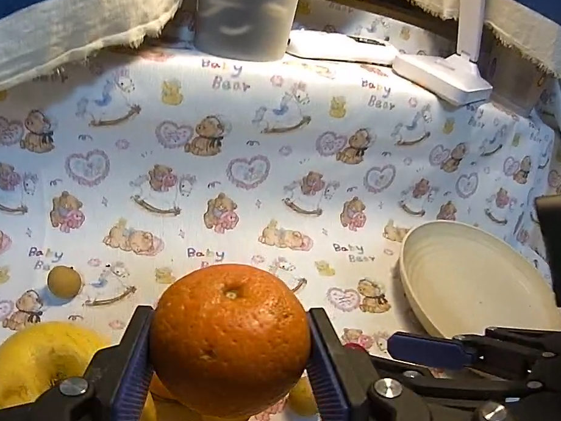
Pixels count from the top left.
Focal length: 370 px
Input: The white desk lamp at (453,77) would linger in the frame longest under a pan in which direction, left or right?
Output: Right.
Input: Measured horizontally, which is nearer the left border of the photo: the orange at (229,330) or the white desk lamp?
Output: The orange.
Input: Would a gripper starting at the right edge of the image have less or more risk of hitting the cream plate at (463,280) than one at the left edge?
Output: More.
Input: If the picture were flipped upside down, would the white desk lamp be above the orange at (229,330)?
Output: No.
